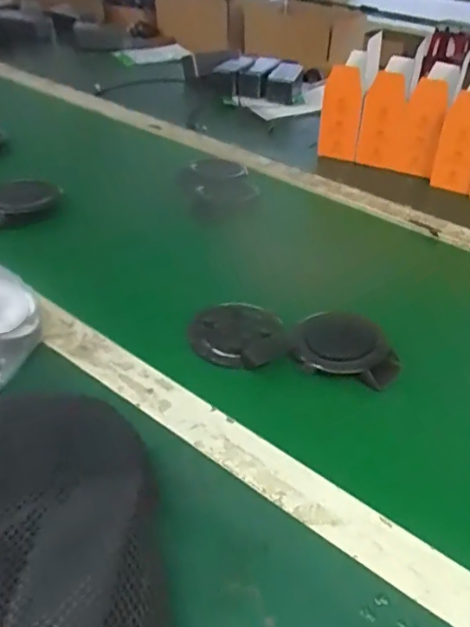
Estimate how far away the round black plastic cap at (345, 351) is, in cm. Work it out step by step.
Edge pixels: (290, 333), (400, 366)
Actual size ~ 10.8 cm
Apparent size = sqrt((400 - 290)**2 + (366 - 333)**2) = 115 px
Focal length ~ 540 px
Depth = focal length * actual size / apparent size = 540 * 10.8 / 115 = 50.7 cm
